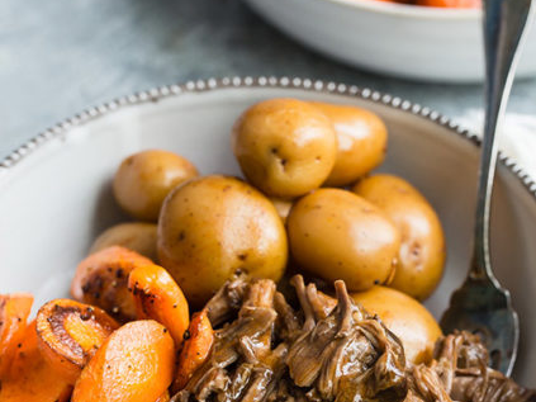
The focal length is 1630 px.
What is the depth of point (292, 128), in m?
0.594
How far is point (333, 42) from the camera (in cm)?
76.3
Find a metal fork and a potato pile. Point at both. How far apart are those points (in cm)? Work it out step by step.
Metal fork: at (501, 66), depth: about 63.3 cm
Potato pile: at (290, 214), depth: about 60.3 cm
Offset in the image plane: about 10.0 cm
Depth offset = 63.3 - 60.3 = 3.0 cm
Distance = sqrt(offset in the image plane^2 + depth offset^2) = sqrt(10.0^2 + 3.0^2) = 10.4 cm
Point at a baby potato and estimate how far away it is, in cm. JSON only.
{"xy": [219, 235], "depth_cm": 58.0}
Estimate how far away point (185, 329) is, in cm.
56.0
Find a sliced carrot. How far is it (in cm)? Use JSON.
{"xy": [123, 378], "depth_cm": 52.5}
